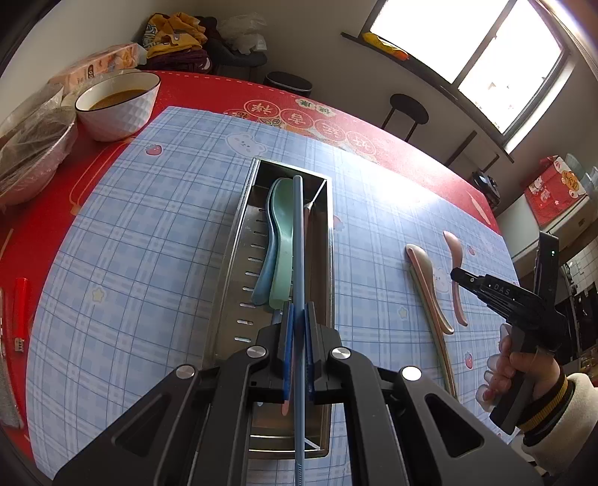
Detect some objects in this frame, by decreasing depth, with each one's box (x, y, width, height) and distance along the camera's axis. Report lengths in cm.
1. pink spoon: [443, 231, 25, 95]; 27.1 cm
2. green spoon: [269, 178, 24, 132]; 25.1 cm
3. blue spoon: [251, 178, 31, 127]; 19.9 cm
4. metal tray: [203, 159, 131, 300]; 19.0 cm

